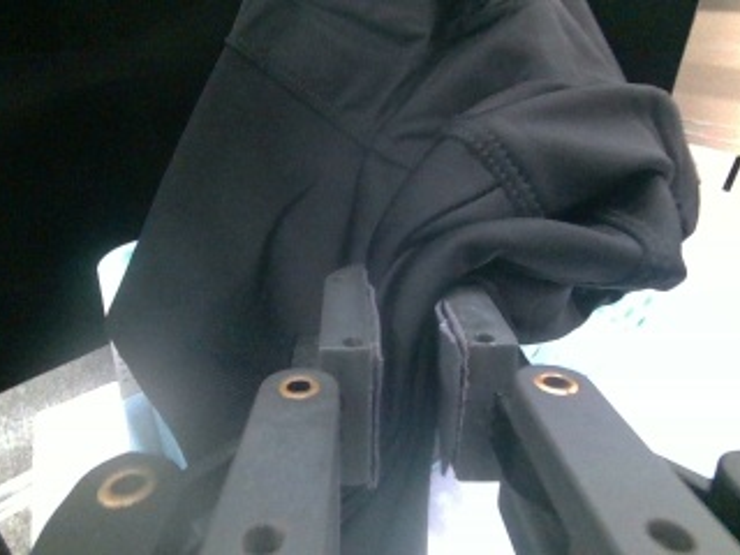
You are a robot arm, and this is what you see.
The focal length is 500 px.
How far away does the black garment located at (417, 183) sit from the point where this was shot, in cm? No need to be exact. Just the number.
12
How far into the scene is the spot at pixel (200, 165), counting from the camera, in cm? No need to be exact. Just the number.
18
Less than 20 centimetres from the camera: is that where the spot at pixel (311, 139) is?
Yes
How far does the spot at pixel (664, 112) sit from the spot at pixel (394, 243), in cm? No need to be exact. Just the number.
7
